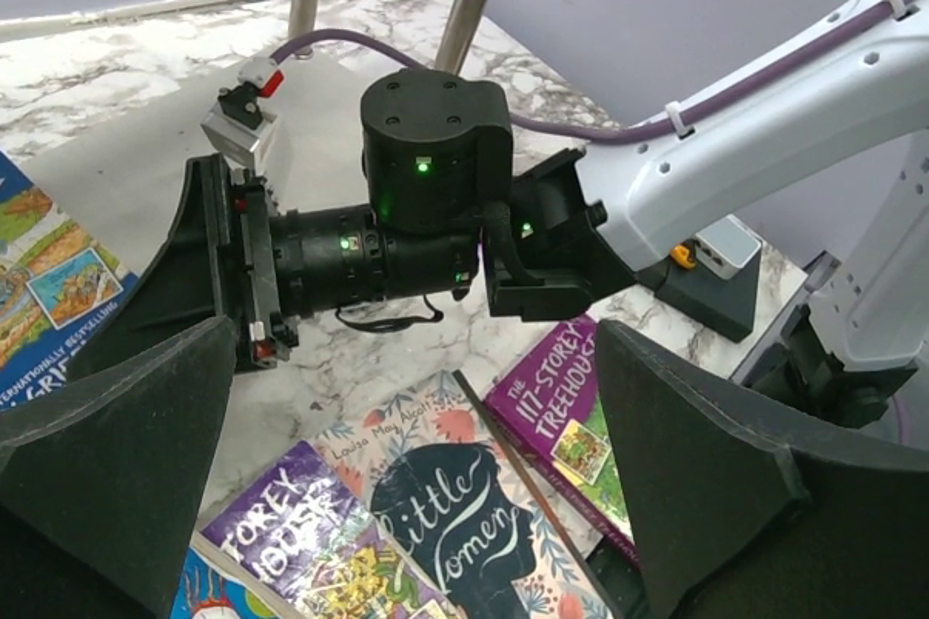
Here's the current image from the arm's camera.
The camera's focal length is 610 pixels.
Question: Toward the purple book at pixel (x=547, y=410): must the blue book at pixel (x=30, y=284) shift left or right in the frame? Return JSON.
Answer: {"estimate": "right"}

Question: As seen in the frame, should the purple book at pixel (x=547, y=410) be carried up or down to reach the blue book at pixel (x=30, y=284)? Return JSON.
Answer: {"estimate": "up"}

